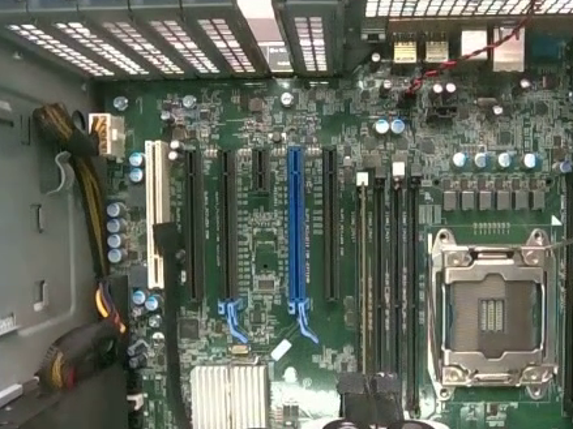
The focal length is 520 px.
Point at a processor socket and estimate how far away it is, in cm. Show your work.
Pixel: (486, 321)
Edges: (492, 247), (492, 385)
Size in pixels = 385 − 247 = 138 px
Actual size ≈ 8.3 cm
Depth = focal length × actual size ÷ size in pixels = 520 × 8.3 ÷ 138 = 31.3 cm
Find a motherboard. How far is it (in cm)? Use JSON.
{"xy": [437, 236], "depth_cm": 30.6}
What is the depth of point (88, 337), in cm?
25.0
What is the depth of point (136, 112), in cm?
31.0
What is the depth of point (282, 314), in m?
0.312
